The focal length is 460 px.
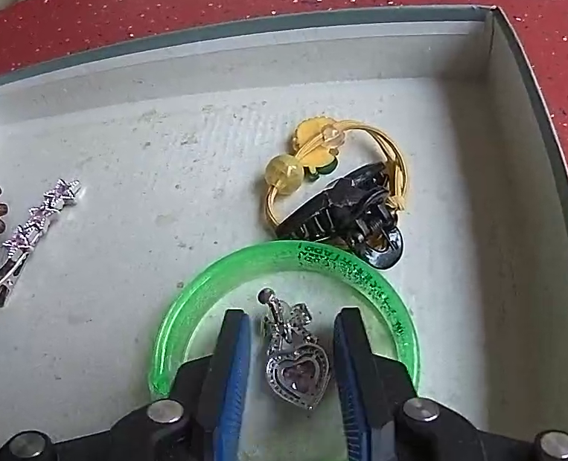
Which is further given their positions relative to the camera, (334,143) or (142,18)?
(142,18)

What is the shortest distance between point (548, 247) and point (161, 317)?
12.2 centimetres

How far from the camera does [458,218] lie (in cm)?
14.3

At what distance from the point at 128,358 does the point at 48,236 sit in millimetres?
71

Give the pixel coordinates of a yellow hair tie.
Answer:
(316, 156)

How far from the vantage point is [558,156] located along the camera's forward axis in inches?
4.28

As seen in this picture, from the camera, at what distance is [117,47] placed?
0.182 metres

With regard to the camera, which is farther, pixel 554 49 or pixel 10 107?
pixel 10 107

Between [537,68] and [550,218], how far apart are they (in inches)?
3.90

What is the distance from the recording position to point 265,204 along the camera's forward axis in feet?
0.502

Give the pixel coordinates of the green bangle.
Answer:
(190, 297)

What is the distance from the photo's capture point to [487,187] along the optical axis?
0.480ft

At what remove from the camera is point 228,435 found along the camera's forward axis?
0.075 meters

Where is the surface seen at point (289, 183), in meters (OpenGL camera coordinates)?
(0.002, 0.016, -0.153)

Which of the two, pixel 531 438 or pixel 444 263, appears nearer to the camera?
pixel 531 438

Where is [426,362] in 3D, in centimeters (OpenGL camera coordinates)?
(4.1, -3.8, -12.3)

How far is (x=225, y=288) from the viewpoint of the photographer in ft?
0.460

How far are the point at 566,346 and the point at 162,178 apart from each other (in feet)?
0.500

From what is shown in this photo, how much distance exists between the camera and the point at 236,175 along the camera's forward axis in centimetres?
17.0
